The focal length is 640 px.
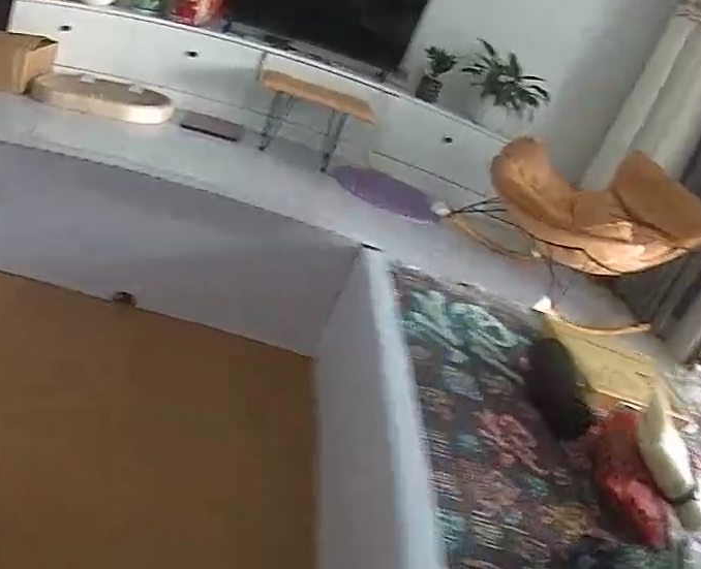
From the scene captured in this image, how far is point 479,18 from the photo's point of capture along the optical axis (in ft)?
9.270

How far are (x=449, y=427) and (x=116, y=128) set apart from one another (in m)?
2.229

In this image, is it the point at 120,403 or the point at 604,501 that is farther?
the point at 604,501

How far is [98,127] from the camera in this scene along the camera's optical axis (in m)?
2.297

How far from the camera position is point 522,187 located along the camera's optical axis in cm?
219.6

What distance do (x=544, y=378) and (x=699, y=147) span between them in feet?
9.150

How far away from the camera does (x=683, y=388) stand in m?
0.782

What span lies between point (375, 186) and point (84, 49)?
145.3 cm

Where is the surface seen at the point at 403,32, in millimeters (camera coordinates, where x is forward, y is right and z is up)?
(2823, 263, 1199)

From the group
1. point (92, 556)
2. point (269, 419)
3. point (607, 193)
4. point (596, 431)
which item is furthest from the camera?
point (607, 193)

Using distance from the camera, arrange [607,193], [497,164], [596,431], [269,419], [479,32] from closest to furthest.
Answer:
[269,419] → [596,431] → [497,164] → [607,193] → [479,32]

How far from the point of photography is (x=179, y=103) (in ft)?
9.045

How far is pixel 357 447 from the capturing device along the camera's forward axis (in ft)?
1.006

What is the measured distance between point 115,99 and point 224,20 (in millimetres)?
673

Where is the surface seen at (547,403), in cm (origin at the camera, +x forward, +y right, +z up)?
(53.3, 17.3, -9.6)

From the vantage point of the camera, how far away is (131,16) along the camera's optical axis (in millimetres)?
2582

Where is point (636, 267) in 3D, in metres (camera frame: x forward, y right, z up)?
(2.263, 1.075, 0.119)

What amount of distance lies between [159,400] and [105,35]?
273.7cm

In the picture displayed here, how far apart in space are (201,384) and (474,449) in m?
0.202

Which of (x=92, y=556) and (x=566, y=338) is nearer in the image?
(x=92, y=556)

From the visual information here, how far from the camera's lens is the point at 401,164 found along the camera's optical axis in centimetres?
295.7

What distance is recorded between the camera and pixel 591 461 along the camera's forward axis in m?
0.496

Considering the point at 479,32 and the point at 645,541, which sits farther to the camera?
the point at 479,32
